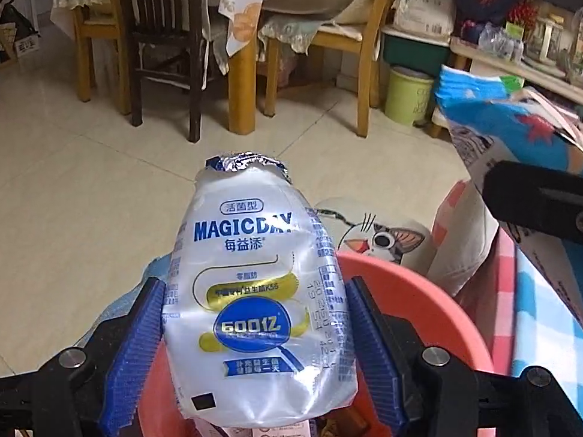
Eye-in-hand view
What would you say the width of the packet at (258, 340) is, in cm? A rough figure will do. Just about 6 centimetres.
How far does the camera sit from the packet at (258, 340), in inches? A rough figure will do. About 4 inches from the camera.
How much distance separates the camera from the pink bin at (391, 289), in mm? It's 258 millimetres away.
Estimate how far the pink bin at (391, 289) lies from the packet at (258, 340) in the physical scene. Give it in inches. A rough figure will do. Approximately 8 inches.
